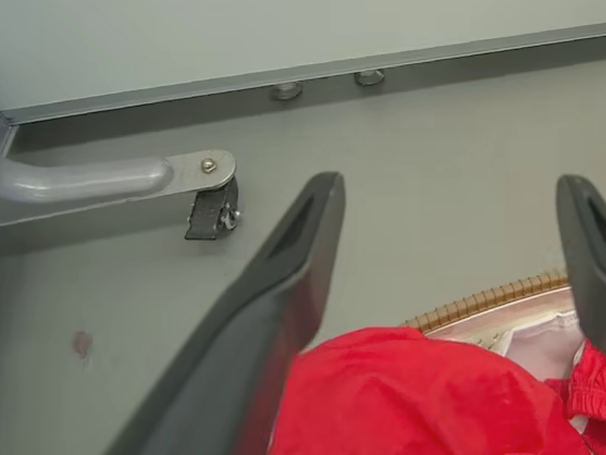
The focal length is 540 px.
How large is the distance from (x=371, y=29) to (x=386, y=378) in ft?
1.265

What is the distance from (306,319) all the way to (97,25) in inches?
20.48

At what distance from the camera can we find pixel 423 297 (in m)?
0.495

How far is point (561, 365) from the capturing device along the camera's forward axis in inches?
13.90

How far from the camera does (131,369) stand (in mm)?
515

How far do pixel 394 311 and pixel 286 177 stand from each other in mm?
198

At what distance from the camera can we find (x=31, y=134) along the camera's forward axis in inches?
27.48

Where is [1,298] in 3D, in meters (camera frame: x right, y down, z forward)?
(-0.275, 0.063, 0.580)

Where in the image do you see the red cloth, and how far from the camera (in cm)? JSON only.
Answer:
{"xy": [424, 453], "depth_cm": 28.4}

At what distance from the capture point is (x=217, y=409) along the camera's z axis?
0.227 ft

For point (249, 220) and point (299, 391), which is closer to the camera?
point (299, 391)

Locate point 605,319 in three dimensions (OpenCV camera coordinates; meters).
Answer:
(0.046, 0.015, 0.076)

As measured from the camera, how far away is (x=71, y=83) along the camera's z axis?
22.82 inches

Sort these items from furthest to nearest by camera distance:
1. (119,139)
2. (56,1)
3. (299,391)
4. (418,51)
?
1. (119,139)
2. (418,51)
3. (56,1)
4. (299,391)

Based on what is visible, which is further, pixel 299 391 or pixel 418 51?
pixel 418 51

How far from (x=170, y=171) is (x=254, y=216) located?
0.097 meters

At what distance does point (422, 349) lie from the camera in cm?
30.8

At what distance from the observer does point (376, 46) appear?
0.565m
